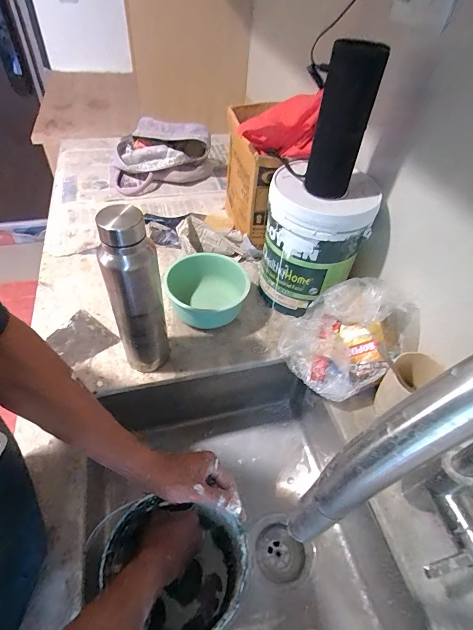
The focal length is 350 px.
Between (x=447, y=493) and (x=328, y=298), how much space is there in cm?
29.0

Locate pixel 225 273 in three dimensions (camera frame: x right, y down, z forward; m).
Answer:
(-0.020, -0.079, 0.669)

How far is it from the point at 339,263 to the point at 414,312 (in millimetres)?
136

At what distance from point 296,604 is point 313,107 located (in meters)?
0.804

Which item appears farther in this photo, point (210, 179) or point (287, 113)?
point (210, 179)

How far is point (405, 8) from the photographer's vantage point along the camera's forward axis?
451mm

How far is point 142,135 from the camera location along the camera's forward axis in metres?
0.952

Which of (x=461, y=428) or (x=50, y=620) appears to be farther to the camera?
(x=50, y=620)

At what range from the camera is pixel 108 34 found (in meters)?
1.392

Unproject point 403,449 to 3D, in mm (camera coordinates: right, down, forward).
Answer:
(67, 54, 141)

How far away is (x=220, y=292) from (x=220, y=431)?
29.9 centimetres

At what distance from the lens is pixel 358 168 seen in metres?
0.600

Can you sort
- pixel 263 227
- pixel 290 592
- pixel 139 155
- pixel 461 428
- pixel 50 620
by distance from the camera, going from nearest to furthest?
pixel 461 428
pixel 50 620
pixel 290 592
pixel 263 227
pixel 139 155

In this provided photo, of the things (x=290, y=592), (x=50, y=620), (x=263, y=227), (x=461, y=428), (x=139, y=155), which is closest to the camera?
(x=461, y=428)

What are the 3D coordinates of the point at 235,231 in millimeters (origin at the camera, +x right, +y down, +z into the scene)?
(-1, -178, 745)

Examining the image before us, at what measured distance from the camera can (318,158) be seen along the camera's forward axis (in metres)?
0.637

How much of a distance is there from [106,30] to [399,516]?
1.820 meters

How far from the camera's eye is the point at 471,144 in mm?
676

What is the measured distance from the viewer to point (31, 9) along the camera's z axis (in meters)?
1.341

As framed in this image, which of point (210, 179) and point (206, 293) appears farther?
point (210, 179)

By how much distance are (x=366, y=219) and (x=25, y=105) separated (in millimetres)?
1667

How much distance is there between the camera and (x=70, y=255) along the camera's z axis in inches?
29.21

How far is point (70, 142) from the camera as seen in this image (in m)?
1.069
